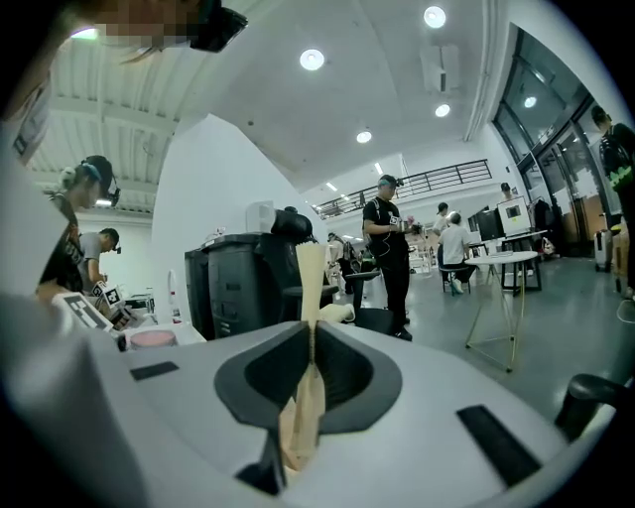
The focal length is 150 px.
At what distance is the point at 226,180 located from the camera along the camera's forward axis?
2.105 m

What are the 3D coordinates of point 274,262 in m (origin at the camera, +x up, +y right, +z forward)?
(-0.063, -0.246, 0.852)

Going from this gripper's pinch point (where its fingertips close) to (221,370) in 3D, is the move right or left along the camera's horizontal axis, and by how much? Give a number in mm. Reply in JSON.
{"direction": "left", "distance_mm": 31}

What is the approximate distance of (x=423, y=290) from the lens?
8.357ft

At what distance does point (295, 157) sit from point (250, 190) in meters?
4.365

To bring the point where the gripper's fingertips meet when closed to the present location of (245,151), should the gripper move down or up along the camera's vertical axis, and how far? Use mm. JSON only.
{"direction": "up", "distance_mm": 2092}

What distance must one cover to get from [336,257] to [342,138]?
4.856 metres

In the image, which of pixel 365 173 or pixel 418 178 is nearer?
pixel 418 178

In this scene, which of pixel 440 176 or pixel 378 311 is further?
pixel 440 176

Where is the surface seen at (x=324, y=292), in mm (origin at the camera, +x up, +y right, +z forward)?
(-130, 26, 471)

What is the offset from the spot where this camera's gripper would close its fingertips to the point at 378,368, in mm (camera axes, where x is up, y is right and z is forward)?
(5, 32, -56)

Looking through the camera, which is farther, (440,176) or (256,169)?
(440,176)

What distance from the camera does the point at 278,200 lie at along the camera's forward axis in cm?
314.2

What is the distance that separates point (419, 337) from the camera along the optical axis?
1.092m

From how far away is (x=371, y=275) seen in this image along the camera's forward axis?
960 millimetres

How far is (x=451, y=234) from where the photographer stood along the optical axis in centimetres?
184.4

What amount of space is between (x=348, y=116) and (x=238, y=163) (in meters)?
4.334

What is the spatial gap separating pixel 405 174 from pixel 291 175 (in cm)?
501.2

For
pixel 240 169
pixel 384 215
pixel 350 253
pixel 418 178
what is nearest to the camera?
pixel 384 215

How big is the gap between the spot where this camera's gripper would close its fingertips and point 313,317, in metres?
0.006

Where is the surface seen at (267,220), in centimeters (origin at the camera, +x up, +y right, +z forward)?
(51.4, -82.0, 240.3)

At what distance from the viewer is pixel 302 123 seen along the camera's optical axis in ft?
14.289

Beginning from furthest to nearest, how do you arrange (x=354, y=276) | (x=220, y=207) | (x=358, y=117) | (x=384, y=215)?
(x=358, y=117)
(x=220, y=207)
(x=384, y=215)
(x=354, y=276)

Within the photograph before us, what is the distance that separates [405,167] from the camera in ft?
16.378

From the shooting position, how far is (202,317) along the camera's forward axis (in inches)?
43.96

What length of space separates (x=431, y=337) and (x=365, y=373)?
1.549m

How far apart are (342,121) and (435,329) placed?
6.246m
